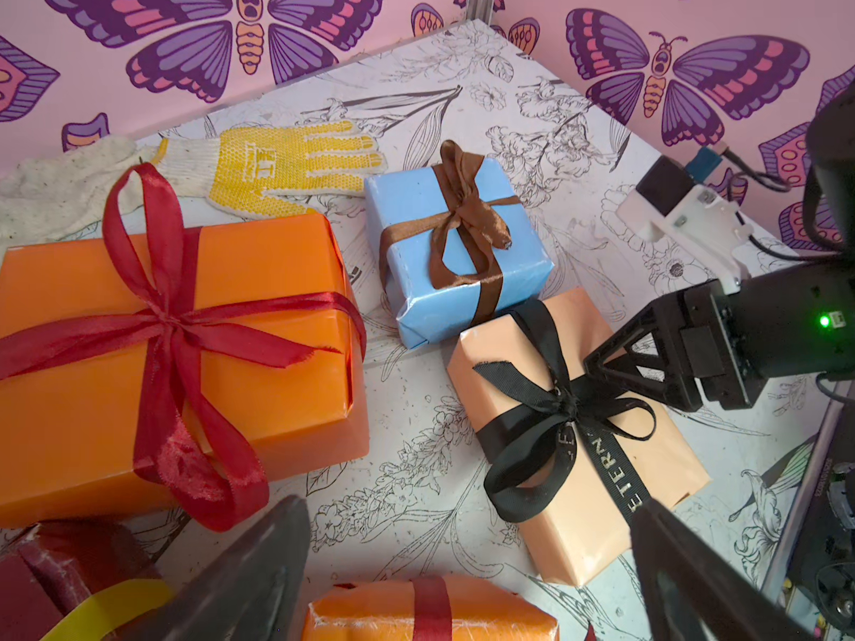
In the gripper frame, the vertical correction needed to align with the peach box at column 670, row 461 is 12.1 cm down.
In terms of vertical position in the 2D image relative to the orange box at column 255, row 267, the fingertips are further down.
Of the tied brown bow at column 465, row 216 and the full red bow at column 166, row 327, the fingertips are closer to the full red bow.
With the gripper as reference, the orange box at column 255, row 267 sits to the left.
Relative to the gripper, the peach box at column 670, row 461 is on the right.
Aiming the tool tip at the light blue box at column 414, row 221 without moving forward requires 4.8 cm to the left and 1.8 cm up.
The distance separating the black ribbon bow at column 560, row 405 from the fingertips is 17.9 cm.
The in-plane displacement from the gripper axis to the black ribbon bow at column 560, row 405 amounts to 6.4 cm to the right and 8.5 cm down.
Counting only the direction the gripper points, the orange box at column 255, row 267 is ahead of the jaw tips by 14.9 cm.
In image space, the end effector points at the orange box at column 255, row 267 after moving up.
